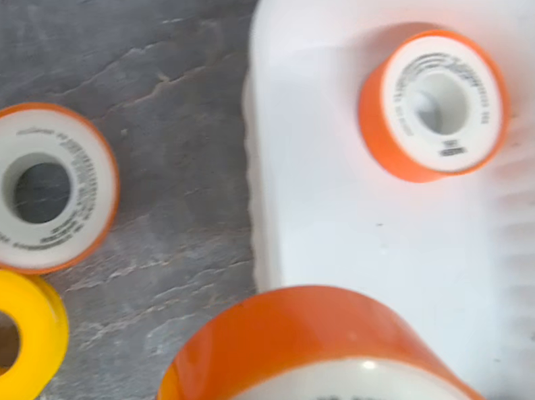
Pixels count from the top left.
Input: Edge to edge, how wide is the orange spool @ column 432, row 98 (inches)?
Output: 3.0 inches
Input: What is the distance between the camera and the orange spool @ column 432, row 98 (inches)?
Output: 9.2 inches
